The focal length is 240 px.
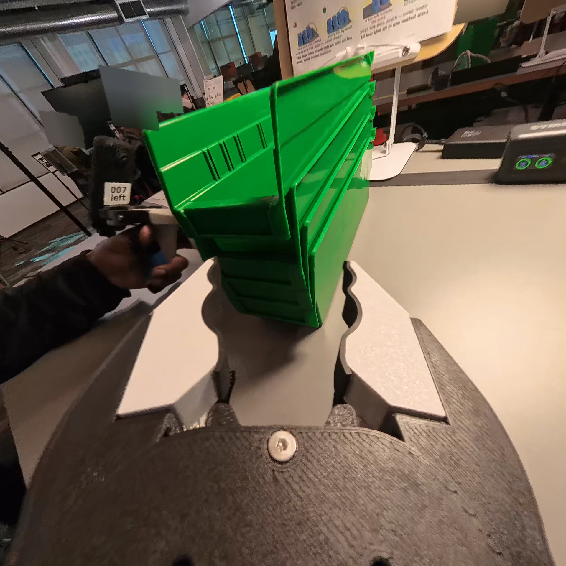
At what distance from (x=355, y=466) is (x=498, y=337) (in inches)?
8.49

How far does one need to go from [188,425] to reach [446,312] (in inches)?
9.29

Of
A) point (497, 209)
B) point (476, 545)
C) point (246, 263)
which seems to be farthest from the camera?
point (497, 209)

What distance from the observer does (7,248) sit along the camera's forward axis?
4482mm

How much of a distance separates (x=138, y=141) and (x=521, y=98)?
2297 millimetres

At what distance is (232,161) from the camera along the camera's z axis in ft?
0.752

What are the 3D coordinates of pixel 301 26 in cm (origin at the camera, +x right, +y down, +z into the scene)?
(3.6, -48.9, 45.3)

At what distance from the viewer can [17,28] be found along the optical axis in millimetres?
4089

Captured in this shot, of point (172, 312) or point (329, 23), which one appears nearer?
point (172, 312)

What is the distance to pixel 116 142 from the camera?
0.968ft

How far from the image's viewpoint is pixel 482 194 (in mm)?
325

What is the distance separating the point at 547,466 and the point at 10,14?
25.175 feet

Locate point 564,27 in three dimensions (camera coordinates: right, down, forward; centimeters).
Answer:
(140.6, -127.8, 118.7)

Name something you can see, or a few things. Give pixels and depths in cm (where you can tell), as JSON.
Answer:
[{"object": "box", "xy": [265, 218], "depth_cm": 14.9}, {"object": "green nested bins", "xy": [275, 196]}, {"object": "tabletop", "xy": [444, 260], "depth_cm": 26.4}]

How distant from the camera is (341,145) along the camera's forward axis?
0.714 ft

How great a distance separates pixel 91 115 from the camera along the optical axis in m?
4.536

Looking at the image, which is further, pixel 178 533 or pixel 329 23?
pixel 329 23

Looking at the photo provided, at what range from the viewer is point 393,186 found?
409mm
